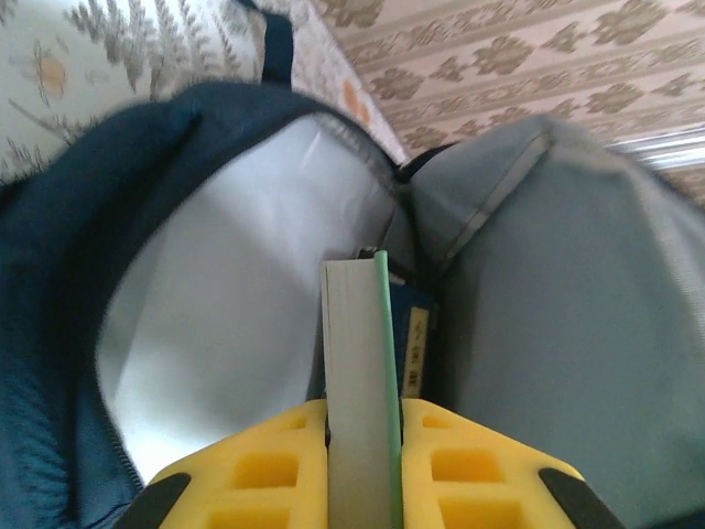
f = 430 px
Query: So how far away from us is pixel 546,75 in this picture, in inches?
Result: 21.9 inches
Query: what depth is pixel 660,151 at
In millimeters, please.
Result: 676 millimeters
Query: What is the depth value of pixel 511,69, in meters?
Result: 0.546 meters
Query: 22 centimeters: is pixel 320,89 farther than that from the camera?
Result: Yes
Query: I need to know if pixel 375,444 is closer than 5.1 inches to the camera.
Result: Yes
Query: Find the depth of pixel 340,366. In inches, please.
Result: 3.1 inches
